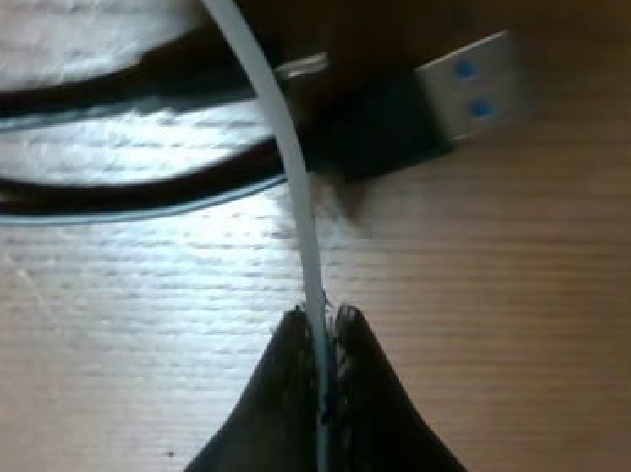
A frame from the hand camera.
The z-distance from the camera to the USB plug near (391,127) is 8.8 cm.
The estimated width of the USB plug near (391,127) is 1.4 cm.
